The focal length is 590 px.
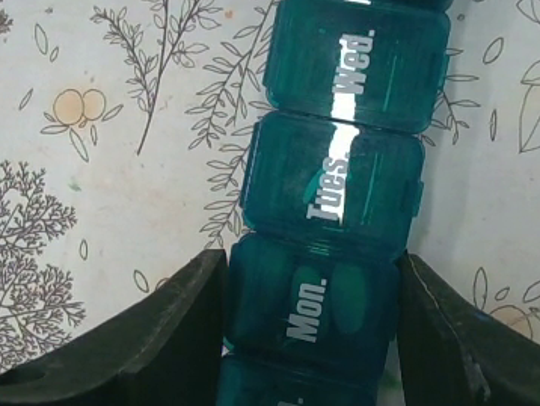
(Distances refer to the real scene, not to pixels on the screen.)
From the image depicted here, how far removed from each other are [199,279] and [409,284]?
4.3cm

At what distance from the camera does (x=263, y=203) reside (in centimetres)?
13.6

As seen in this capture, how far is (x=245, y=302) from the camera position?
0.450 feet

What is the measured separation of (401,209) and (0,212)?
4.68 inches

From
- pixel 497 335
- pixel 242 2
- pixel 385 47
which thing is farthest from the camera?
pixel 242 2

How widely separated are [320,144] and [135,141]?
0.061 m

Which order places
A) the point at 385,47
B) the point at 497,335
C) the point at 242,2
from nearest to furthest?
the point at 497,335 → the point at 385,47 → the point at 242,2

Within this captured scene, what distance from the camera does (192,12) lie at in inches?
6.45

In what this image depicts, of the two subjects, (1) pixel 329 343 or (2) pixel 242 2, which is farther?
(2) pixel 242 2

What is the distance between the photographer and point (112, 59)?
17.0 cm

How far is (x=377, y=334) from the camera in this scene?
13.0 cm

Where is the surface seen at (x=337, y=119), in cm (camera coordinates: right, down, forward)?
(1.5, -1.9, 13.2)

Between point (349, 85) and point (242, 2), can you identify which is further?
point (242, 2)

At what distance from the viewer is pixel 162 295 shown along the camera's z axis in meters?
0.112

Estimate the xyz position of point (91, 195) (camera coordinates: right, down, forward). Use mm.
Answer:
(-50, -2, 172)

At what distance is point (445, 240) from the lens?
0.149m

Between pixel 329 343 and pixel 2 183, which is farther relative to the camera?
pixel 2 183

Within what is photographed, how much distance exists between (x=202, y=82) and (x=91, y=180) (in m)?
0.043

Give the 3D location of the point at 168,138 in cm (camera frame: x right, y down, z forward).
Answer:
(-2.8, -1.8, 16.6)

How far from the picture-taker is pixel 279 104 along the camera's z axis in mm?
136

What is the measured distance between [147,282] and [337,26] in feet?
0.286

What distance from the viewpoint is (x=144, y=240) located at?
16.8 centimetres

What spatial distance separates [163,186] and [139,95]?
2.6 cm
